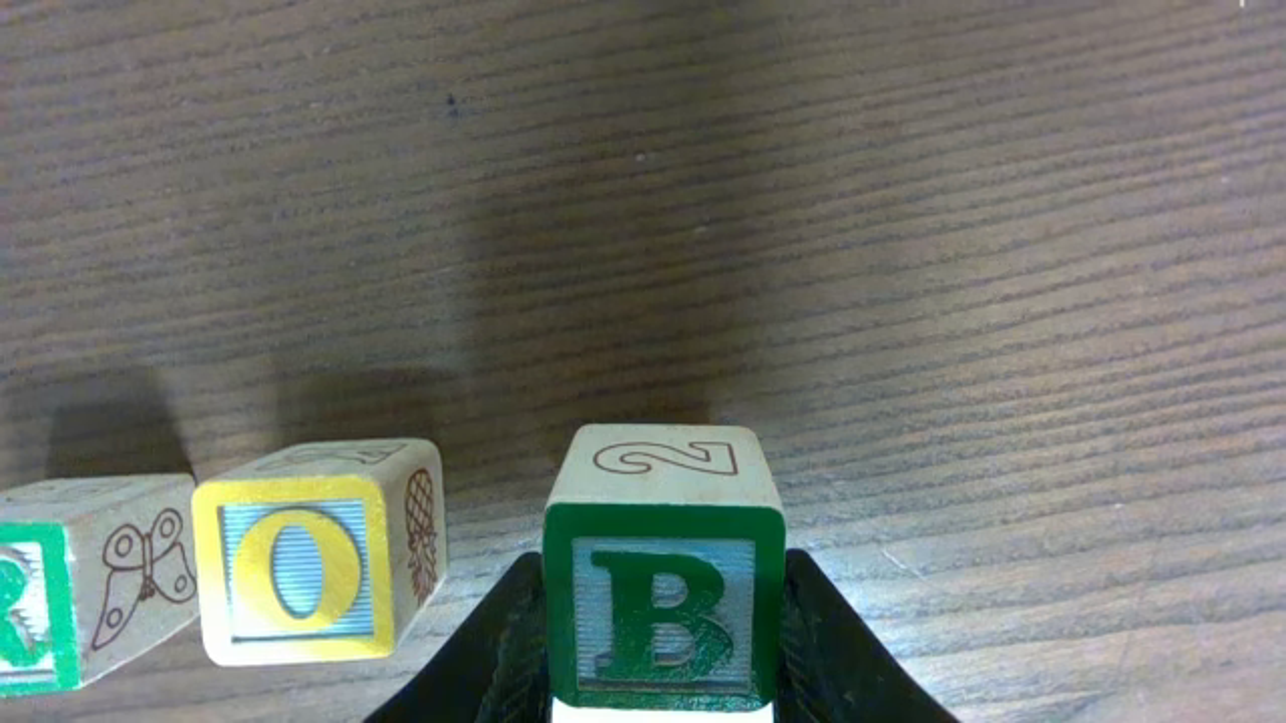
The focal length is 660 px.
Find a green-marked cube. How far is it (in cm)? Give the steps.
Pixel: (664, 513)
Edge pixels: (545, 564), (782, 569)
Size in pixels = √((782 − 545)² + (569 − 564)²) = 237 px
Actual size ≈ 2.9 cm
Distance = focal length × actual size ÷ size in pixels = 660 × 2.9 ÷ 237 = 8.1 cm
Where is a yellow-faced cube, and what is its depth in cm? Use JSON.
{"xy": [318, 521], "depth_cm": 10.0}
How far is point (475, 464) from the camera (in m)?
0.13
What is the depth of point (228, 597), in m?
0.10
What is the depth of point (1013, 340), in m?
0.13
